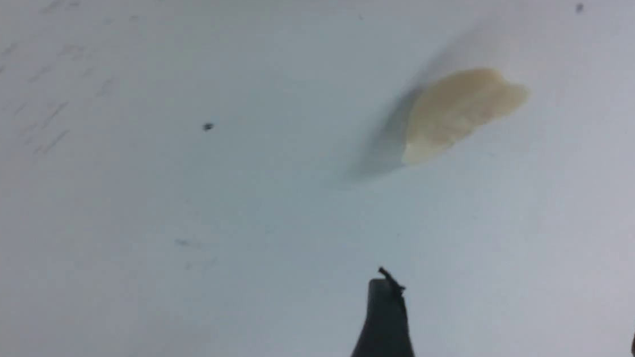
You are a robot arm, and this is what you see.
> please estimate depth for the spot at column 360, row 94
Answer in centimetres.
24.7cm
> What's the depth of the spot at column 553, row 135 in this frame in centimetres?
24.2cm
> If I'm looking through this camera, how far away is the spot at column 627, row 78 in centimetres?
23.6cm
